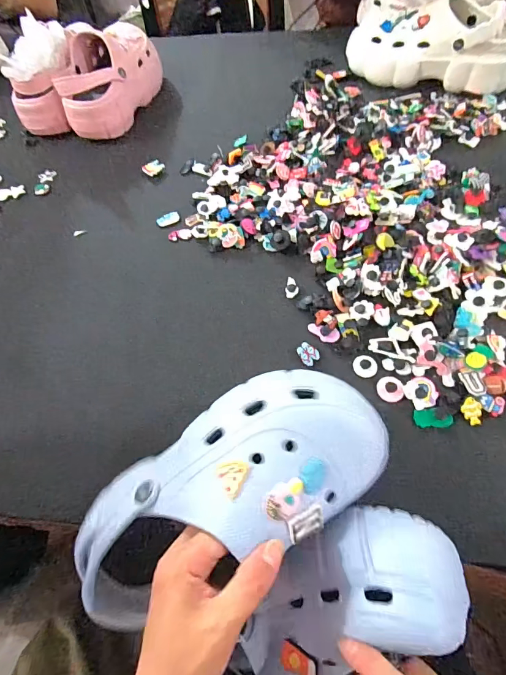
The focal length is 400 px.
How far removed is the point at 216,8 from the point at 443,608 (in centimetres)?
147.7

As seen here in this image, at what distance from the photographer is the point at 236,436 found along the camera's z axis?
0.277 meters

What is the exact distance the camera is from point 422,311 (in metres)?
0.432

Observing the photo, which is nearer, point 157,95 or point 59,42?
point 59,42

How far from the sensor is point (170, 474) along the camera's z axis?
284mm

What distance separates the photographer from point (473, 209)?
51.0 cm

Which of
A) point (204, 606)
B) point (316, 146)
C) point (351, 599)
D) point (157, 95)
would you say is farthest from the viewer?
point (157, 95)

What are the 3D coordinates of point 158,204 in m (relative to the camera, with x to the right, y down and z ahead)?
(-0.137, -0.194, 0.575)

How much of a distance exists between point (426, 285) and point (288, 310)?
0.163 meters

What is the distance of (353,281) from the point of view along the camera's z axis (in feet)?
1.498

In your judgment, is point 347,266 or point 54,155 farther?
point 54,155

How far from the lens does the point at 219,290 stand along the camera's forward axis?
1.623ft

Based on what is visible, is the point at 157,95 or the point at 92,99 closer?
the point at 92,99

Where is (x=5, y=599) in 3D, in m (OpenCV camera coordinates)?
(-0.634, 0.670, 1.012)

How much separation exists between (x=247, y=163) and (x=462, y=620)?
1.879ft

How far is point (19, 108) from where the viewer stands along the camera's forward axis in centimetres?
64.8

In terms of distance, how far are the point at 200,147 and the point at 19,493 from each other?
539mm

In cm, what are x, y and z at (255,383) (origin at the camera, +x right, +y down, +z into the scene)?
(0.2, 3.6, 30.9)

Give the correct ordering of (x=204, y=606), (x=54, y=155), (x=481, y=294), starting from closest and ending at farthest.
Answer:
(x=204, y=606)
(x=481, y=294)
(x=54, y=155)

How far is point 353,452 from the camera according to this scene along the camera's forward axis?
0.275 metres

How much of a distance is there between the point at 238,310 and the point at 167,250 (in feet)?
0.464

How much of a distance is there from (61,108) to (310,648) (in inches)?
30.84

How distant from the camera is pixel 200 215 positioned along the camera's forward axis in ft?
1.817
